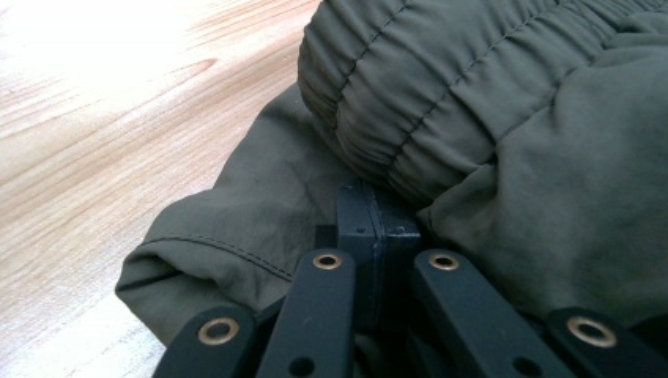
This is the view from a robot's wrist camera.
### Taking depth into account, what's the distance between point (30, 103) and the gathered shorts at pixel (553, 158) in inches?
6.0 inches

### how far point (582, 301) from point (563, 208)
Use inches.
0.7 inches

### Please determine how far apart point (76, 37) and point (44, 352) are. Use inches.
4.4 inches

